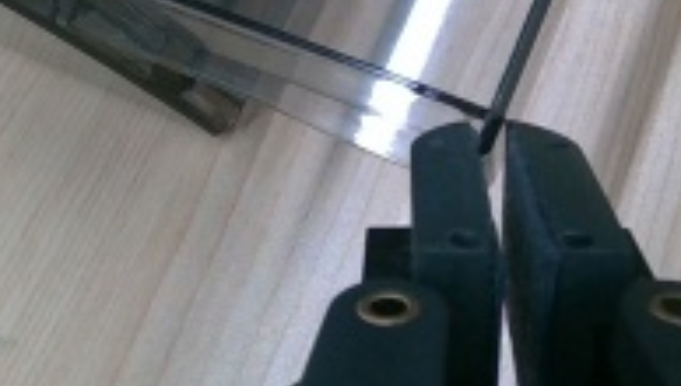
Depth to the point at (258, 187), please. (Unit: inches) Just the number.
8.1
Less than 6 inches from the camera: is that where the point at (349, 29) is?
Nope
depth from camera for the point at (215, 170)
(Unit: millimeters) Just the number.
209
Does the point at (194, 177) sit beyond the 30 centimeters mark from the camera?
Nope
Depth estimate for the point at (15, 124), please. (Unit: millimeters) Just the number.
228
